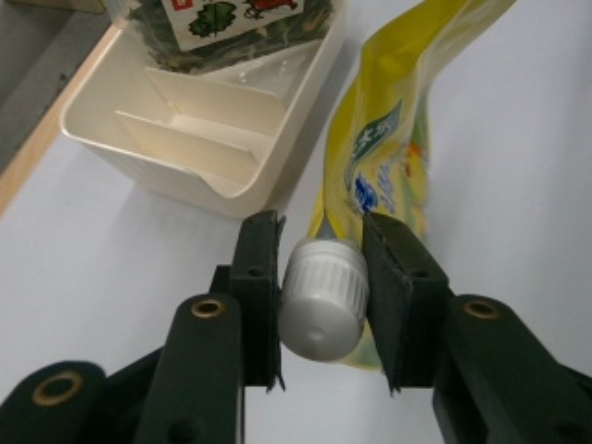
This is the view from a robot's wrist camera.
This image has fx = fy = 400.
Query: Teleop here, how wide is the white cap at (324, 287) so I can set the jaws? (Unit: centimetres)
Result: 1.9 cm
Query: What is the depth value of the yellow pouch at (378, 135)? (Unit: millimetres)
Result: 153 mm
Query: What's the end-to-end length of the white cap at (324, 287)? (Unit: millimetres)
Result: 27 mm
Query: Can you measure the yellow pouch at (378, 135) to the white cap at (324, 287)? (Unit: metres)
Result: 0.086 m
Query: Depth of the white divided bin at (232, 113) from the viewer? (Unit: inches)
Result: 13.1 in
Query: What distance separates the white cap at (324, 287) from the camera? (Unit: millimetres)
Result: 86 mm
